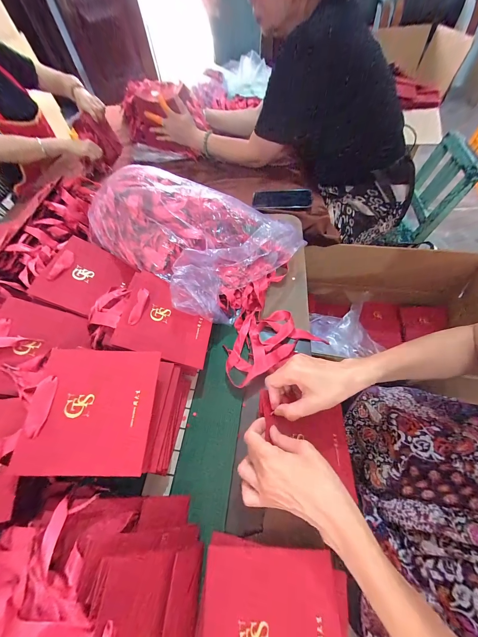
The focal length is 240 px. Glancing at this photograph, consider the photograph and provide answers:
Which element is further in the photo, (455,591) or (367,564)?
(455,591)

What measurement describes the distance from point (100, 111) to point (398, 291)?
3.974 feet

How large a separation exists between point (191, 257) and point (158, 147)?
75.5 cm

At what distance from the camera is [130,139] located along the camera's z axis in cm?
90.0

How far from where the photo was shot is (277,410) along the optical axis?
336 mm

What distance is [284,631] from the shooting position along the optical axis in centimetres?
24.1

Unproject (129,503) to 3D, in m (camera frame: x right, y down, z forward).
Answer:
(-0.131, 0.220, 0.283)

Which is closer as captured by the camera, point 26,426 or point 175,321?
point 26,426

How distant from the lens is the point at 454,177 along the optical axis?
75.2cm

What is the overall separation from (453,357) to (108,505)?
1.545 ft

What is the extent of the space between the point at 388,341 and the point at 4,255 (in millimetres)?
1048

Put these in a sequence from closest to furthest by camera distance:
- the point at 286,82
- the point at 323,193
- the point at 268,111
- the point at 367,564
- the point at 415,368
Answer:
the point at 367,564 < the point at 415,368 < the point at 286,82 < the point at 268,111 < the point at 323,193

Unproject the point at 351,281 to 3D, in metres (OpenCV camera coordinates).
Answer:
(0.379, -0.124, 0.803)

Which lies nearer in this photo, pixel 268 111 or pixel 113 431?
pixel 113 431

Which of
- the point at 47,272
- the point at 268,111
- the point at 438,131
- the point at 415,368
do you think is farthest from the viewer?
the point at 438,131

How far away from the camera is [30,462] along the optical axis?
0.827 ft

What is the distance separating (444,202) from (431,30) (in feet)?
3.031

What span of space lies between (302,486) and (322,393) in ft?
0.351

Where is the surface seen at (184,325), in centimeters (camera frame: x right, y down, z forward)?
(-9.2, 1.2, 40.0)

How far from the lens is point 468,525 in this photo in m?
0.283

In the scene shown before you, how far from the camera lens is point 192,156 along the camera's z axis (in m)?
0.856

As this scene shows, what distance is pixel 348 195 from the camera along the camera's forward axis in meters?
0.757

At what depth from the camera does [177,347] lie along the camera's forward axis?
1.233ft
